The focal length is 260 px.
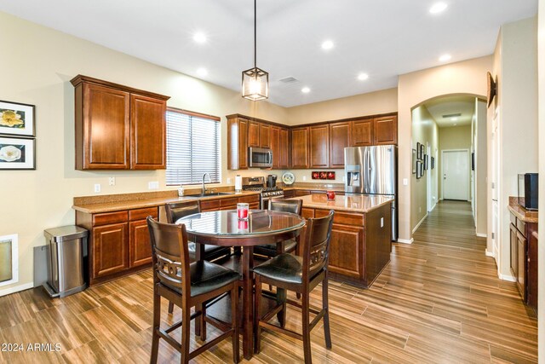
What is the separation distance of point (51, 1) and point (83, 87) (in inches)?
33.8

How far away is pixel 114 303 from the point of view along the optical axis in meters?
2.70

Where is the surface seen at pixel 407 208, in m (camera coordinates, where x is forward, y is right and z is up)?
(4.79, 2.45, -0.48)

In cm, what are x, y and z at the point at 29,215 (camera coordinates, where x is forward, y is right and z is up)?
(304, -281, -38)

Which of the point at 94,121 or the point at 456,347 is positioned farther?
the point at 94,121

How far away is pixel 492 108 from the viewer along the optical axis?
3.86 m

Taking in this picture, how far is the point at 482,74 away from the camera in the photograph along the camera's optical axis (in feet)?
13.3

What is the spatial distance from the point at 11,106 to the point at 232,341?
135 inches

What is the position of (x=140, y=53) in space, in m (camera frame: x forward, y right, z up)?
(3.84, -1.91, 1.87)

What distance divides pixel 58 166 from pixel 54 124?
520 mm

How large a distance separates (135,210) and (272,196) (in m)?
2.89

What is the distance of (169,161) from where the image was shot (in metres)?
4.56

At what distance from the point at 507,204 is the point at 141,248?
4554 millimetres

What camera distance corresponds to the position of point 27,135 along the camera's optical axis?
3.01 meters

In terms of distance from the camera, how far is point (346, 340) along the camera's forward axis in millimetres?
2084

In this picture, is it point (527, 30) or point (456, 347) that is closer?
point (456, 347)

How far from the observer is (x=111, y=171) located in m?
3.72

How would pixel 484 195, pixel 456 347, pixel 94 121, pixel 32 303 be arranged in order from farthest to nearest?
1. pixel 484 195
2. pixel 94 121
3. pixel 32 303
4. pixel 456 347

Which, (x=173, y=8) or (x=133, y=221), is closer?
(x=173, y=8)

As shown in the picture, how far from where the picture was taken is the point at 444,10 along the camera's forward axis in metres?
2.90

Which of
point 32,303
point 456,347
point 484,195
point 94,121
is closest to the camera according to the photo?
point 456,347

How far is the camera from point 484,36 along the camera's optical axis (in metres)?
3.45

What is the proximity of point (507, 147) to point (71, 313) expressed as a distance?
16.4 feet
